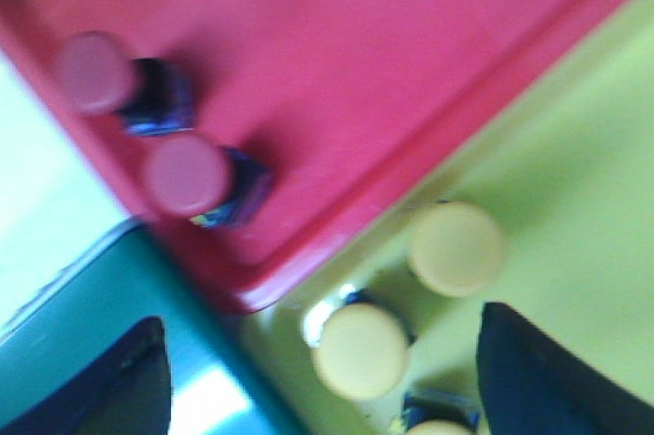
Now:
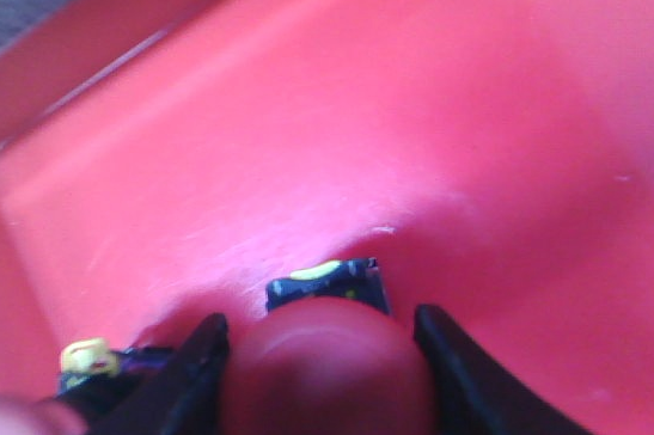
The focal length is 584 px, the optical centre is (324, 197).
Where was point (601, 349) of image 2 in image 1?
[403, 24]
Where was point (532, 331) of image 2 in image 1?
[369, 24]
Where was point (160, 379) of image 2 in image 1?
on the gripper
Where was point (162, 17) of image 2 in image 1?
out of view
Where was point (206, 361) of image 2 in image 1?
on the gripper
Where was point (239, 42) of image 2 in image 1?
out of view
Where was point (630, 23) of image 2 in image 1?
out of view
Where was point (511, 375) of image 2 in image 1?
on the gripper
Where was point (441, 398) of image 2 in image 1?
on the gripper
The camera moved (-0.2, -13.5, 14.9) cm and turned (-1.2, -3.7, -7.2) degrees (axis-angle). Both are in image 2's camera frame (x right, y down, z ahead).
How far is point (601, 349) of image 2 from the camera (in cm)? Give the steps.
Match in image 1: (403, 24)
Lens distortion: small
Corrected for the turn = (403, 24) rotated by (1.2, 3.7, 7.2) degrees = (465, 22)
Disparity in y = 22 - 349 = -327 px
Pixels from centre = 22 - 197 = -175 px
Depth = (focal length * move down - pixels from centre * move ahead) / disparity = (584 * (-13.5) - (-175) * 14.9) / (-327) = (-7884 - (-2607.5)) / (-327) = -5276.5 / (-327) = 16.1 cm
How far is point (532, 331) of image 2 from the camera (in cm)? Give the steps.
Match in image 1: (369, 24)
Lens distortion: small
Corrected for the turn = (369, 24) rotated by (1.2, 3.7, 7.2) degrees = (430, 19)
Disparity in y = 19 - 331 = -312 px
Pixels from centre = 19 - 197 = -178 px
Depth = (focal length * move down - pixels from centre * move ahead) / disparity = (584 * (-13.5) - (-178) * 14.9) / (-312) = (-7884 - (-2652.2)) / (-312) = -5231.8 / (-312) = 16.8 cm
